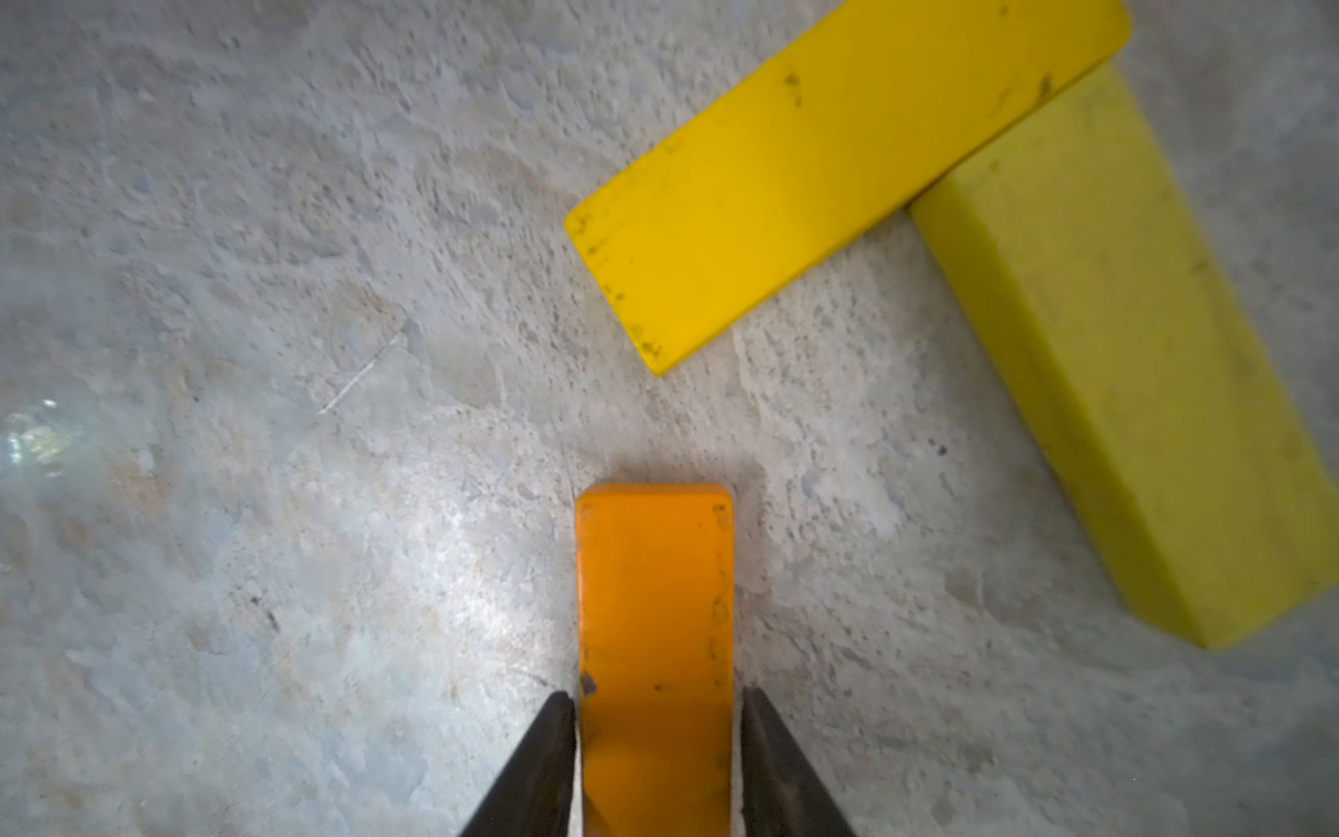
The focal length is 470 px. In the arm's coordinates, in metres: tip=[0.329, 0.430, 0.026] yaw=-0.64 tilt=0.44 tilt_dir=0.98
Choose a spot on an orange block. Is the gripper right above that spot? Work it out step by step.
Orange block: at (652, 580)
Spot straight below the gripper: (651, 711)
Gap right in the picture: about -0.001 m
Gap up in the picture: about 0.029 m
Picture right, in the arm's axes = (cos(yaw), sin(yaw)) = (cos(-0.64), sin(-0.64)) = (0.802, -0.597)
Picture up, in the arm's axes = (-sin(yaw), cos(yaw)) = (0.597, 0.802)
Move = gap right * picture right + gap up * picture up = -0.001 * (0.802, -0.597) + 0.029 * (0.597, 0.802) = (0.017, 0.024) m
New position = tip + move = (0.329, 0.430) + (0.017, 0.024) = (0.346, 0.454) m
Distance to move = sqrt(0.017^2 + 0.024^2) = 0.029 m
Lined up (within 0.02 m)? 0.029 >= 0.02, so no
